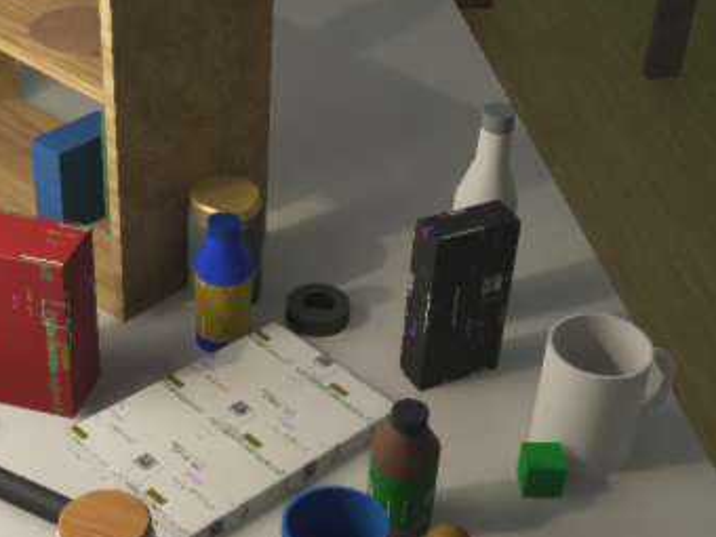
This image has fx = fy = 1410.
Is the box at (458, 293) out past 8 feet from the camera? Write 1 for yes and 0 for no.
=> 0
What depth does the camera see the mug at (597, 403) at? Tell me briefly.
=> It's roughly 3.9 feet from the lens.
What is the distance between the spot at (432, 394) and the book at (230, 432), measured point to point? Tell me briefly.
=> Around 0.7 feet, point to point.
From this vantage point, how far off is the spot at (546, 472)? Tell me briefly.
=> That's 3.9 feet.
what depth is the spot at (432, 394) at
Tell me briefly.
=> The camera is 4.3 feet from the spot at (432, 394).
